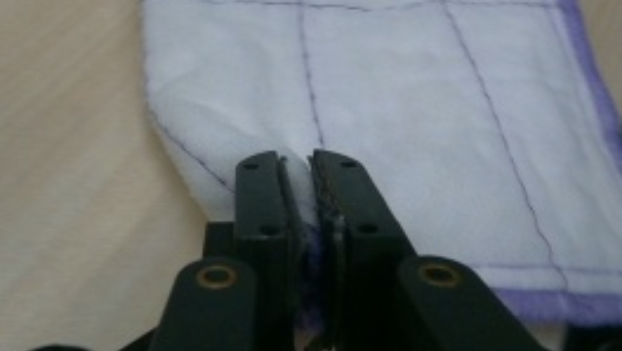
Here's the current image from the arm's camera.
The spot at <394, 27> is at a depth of 0.153 meters.
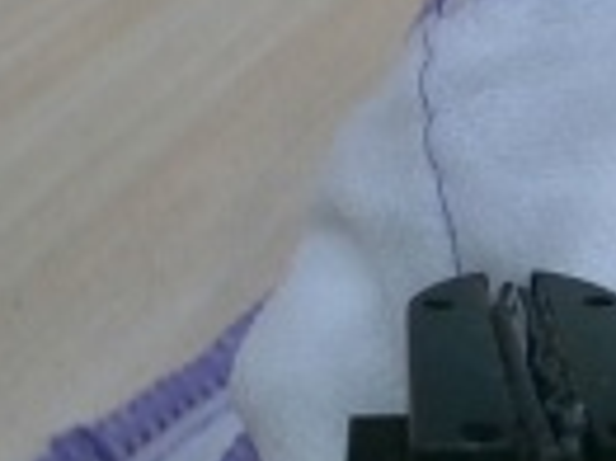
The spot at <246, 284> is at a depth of 0.154 meters.
